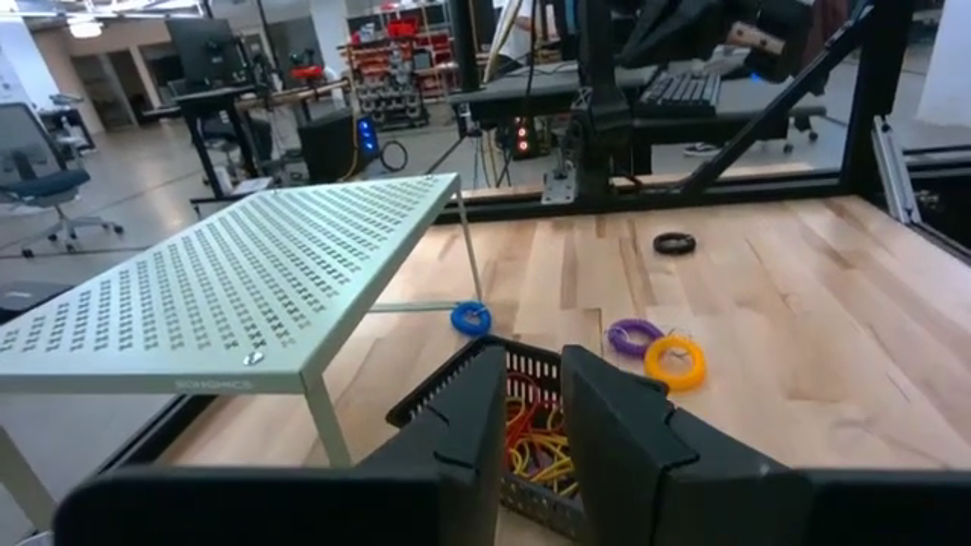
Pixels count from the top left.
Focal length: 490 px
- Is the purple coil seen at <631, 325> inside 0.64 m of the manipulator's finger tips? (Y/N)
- Y
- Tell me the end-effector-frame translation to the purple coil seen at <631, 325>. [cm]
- right by 12 cm, down by 15 cm, forward by 33 cm
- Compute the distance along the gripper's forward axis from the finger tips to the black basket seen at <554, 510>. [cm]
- 12 cm
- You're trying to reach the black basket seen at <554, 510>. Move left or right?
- right
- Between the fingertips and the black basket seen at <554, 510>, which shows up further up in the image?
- the fingertips
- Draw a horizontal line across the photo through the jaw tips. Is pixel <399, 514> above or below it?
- below
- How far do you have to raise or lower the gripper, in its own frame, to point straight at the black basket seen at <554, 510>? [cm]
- down by 16 cm
